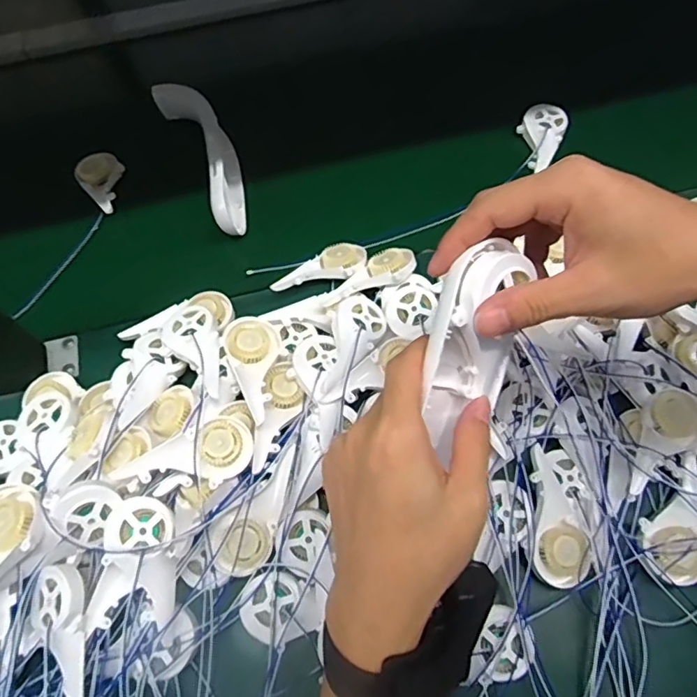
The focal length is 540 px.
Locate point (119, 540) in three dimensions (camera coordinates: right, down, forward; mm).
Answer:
(-148, 124, 346)

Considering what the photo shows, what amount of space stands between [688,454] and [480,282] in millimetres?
249

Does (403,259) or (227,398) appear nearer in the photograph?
(227,398)

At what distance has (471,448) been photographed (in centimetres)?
26.9

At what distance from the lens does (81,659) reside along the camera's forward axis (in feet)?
1.115

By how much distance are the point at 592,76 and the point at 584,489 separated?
2.380 metres

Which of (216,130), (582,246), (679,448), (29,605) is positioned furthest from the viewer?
(216,130)

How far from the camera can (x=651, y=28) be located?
78.31 inches

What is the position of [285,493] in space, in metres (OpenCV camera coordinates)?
(-0.045, 0.103, 0.383)

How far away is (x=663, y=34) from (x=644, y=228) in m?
2.335

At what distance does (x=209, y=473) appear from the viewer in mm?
375

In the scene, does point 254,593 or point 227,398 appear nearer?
point 254,593

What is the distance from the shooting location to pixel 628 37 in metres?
2.039

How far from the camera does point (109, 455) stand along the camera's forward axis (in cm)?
38.3

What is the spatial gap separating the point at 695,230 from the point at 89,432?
381mm

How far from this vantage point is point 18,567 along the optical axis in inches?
13.74

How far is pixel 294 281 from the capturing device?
0.462 metres

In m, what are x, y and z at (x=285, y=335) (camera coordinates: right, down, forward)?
(-0.052, -0.011, 0.444)

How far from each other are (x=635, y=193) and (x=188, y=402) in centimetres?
32.5

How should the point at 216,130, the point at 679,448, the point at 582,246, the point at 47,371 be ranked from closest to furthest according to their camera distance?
the point at 582,246 < the point at 679,448 < the point at 47,371 < the point at 216,130

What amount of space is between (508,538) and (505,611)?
0.152ft

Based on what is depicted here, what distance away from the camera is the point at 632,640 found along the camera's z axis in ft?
1.163

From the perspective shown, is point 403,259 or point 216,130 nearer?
point 403,259
